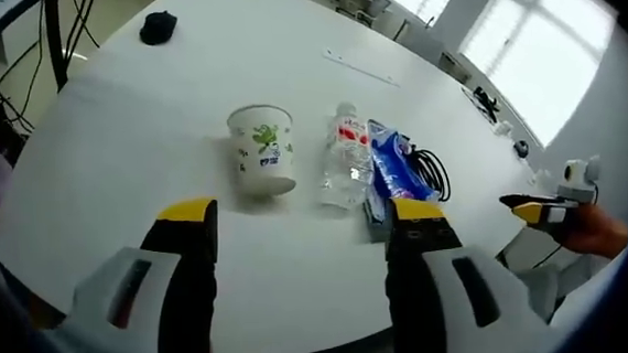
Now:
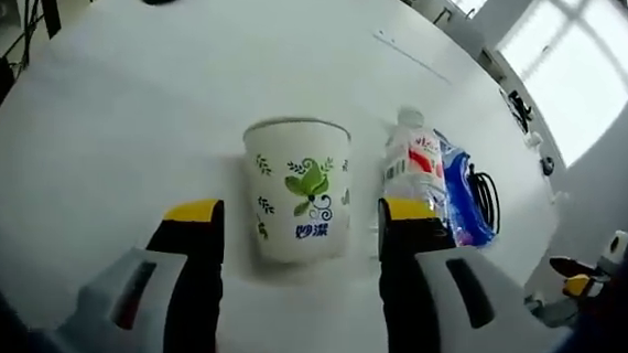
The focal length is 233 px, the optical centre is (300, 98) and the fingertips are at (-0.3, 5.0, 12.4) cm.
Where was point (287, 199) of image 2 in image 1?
[254, 146]
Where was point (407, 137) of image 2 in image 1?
[339, 121]
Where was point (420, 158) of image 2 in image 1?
[348, 132]
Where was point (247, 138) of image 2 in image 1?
[229, 123]
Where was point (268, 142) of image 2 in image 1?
[242, 119]
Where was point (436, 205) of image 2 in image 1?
[363, 162]
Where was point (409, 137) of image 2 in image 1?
[340, 120]
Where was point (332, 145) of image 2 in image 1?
[279, 119]
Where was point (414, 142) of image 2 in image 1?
[343, 123]
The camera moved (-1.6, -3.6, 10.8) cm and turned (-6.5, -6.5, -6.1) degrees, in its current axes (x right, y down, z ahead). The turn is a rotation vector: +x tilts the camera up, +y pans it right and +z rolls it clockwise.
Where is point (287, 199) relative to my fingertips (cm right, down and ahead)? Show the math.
Same point in image 1: (254, 146)
Lens distortion: small
Corrected for the turn = (254, 146) rotated by (6.5, 6.5, 6.1) degrees = (278, 115)
Disparity in y = 115 − 199 = -84 px
Pixels from centre = 115 − 98 = 17 px
Depth = (focal length × move down − pixels from centre × move ahead) / disparity = (233 × (-3.6) − 17 × 10.8) / (-84) = (-838.8 − 183.6) / (-84) = -1022.4 / (-84) = 12.2 cm
Right of the camera ≈ -0.8 cm
Down from the camera ≈ 5.6 cm
Offset = (right, down, depth) − fingertips = (-0.8, 5.6, 12.2) − (-0.3, 5.0, 12.4) = (-0.5, 0.6, -0.2) cm
Between the fingers? yes
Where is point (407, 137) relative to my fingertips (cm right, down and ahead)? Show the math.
Same point in image 1: (339, 121)
Lens distortion: too large to triangulate
Depth ≈ 21.1 cm
Right of the camera ≈ 10.5 cm
Down from the camera ≈ 3.8 cm
Offset = (right, down, depth) − fingertips = (10.5, 3.8, 21.1) − (-0.3, 5.0, 12.4) = (10.8, -1.2, 8.7) cm
Between the fingers? no
